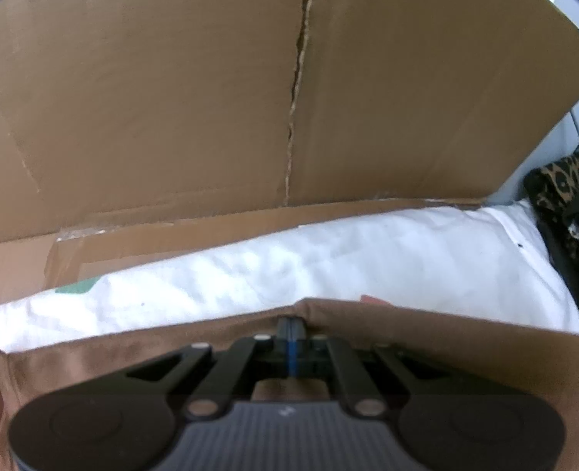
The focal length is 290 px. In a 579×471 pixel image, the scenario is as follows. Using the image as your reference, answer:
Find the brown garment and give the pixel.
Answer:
[424, 332]

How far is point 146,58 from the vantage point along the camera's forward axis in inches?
4.94

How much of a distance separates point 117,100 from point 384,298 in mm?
208

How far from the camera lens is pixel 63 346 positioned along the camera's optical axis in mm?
120

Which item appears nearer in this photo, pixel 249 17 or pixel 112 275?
pixel 249 17

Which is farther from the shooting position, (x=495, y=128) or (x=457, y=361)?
(x=495, y=128)

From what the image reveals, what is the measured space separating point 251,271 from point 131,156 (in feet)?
0.40

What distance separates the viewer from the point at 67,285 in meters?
0.16

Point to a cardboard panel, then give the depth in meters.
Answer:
(174, 100), 0.155 meters

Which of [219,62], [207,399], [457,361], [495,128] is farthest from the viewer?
[495,128]

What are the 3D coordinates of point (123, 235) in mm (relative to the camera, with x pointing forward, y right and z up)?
(208, -136, 2)

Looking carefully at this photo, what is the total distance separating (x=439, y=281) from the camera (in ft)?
0.56

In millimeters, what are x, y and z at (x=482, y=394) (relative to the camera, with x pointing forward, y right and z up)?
(55, 52, -41)

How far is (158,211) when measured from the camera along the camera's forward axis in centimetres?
21.8

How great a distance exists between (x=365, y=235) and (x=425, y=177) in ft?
0.27

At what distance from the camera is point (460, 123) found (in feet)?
0.55

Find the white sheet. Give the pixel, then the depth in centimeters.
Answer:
(367, 254), 18.2 centimeters

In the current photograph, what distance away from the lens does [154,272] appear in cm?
17.2

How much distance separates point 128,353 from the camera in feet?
0.42

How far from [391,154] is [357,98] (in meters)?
0.06
